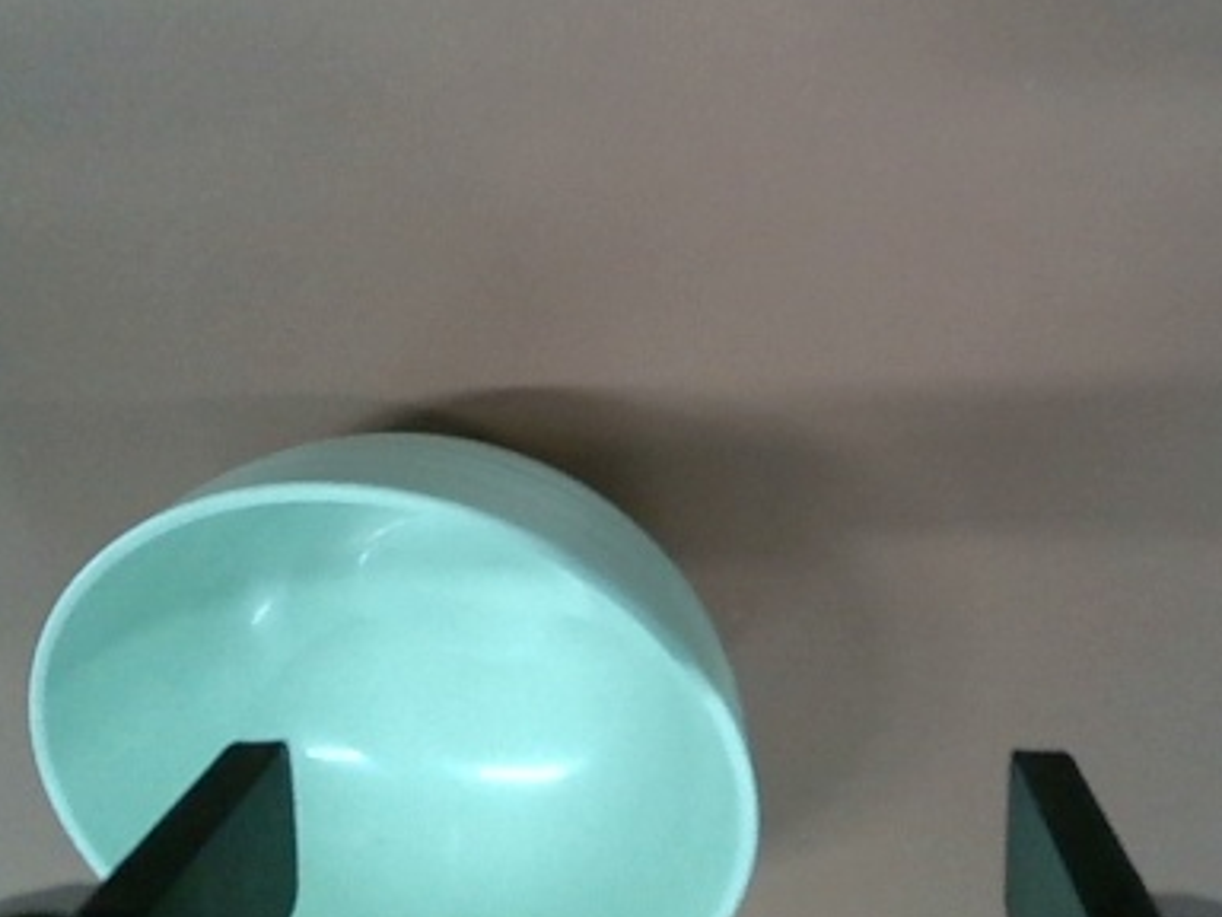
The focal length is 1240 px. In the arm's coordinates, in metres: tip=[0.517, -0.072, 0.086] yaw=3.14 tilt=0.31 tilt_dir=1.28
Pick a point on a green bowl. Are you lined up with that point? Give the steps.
Green bowl: pixel (485, 667)
Where the gripper would land: (725, 435)
Error right in the image ≈ -0.055 m
Error up in the image ≈ -0.059 m
Image right, in the arm's axes = (cos(yaw), sin(yaw)) = (cos(3.14), sin(3.14)) = (-1.000, 0.002)
Image up, in the arm's axes = (-sin(yaw), cos(yaw)) = (-0.002, -1.000)
Move = error right × image right + error up × image up = -0.055 × (-1.000, 0.002) + (-0.059) × (-0.002, -1.000) = (0.055, 0.059) m
Goal = tip + move = (0.517, -0.072) + (0.055, 0.059) = (0.572, -0.013) m
Distance to move = √(0.055² + 0.059²) = 0.081 m
Lined up (within 0.02 m)? 0.081 ≥ 0.02, so no
